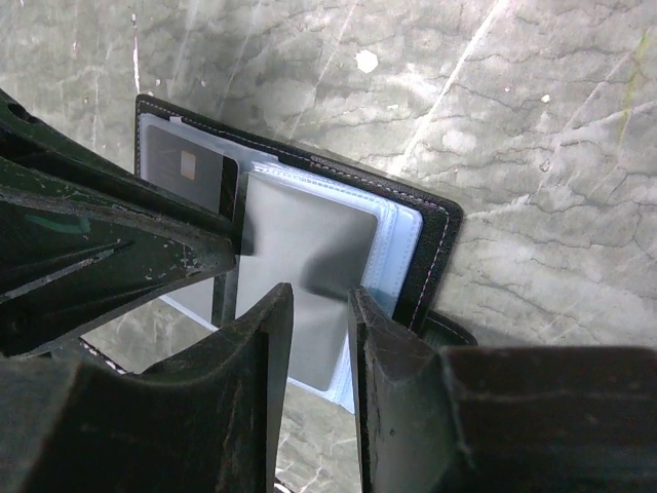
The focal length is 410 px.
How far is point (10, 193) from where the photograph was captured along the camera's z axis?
10.6 cm

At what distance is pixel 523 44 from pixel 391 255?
0.239ft

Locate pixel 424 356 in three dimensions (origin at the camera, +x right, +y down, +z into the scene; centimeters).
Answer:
(1.8, 2.2, 8.0)

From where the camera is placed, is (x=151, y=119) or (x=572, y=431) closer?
(x=572, y=431)

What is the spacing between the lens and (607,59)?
100mm

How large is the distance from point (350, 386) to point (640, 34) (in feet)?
0.48

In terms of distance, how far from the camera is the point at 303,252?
157 millimetres

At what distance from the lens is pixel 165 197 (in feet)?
0.48

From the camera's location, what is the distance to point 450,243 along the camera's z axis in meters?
0.13

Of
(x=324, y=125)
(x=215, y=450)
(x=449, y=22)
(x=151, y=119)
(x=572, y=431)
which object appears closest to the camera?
(x=572, y=431)

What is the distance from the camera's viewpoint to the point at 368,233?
0.464ft

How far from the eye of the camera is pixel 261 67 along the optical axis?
0.15 m

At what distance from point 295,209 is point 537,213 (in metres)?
0.08

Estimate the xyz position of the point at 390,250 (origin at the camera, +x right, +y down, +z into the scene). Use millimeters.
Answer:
(19, 2, 140)

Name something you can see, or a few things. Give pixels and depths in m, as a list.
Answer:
- grey card (303,241): 0.156 m

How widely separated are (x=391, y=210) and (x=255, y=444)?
83mm

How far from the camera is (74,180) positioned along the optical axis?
134mm

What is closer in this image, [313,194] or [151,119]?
[313,194]
